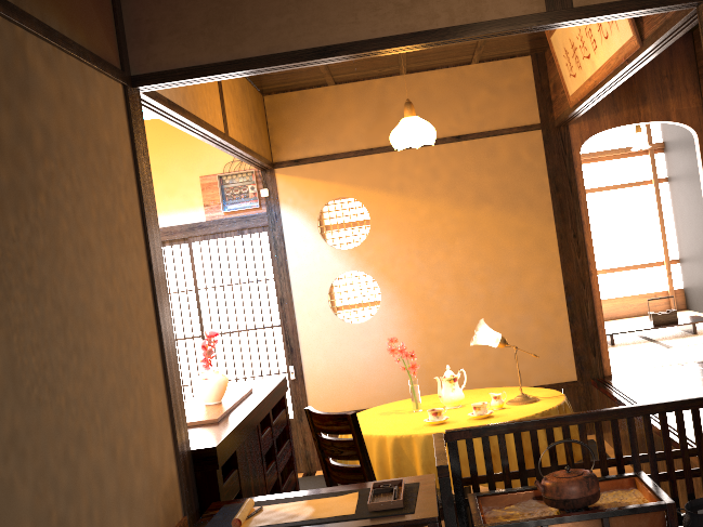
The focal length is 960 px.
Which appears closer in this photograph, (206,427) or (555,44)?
(206,427)

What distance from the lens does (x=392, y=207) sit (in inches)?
300

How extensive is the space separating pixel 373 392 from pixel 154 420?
4262 millimetres

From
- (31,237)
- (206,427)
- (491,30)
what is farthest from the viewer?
(206,427)

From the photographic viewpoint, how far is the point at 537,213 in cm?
756

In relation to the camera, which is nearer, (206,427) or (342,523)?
(342,523)

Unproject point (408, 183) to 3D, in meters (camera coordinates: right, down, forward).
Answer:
(0.46, -0.64, 7.62)

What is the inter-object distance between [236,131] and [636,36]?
2642mm

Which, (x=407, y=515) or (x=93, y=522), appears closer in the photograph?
(x=93, y=522)

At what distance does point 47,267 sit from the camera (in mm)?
2703

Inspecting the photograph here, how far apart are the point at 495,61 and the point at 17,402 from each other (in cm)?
586

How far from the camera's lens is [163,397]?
3675 millimetres

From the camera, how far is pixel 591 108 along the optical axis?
24.7 feet

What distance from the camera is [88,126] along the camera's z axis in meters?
3.24

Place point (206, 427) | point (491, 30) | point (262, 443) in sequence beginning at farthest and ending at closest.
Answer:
point (262, 443) > point (206, 427) > point (491, 30)

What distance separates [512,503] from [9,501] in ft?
6.06

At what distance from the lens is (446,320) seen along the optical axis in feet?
25.0

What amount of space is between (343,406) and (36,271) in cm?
524

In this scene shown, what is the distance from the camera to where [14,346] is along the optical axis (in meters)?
2.42

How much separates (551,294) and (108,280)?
4.96m

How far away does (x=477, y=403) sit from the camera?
17.2 ft

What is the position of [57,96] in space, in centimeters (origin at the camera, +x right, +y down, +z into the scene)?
(-91, -52, 298)

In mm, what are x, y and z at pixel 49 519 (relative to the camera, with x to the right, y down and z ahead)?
(-775, 659, 2484)
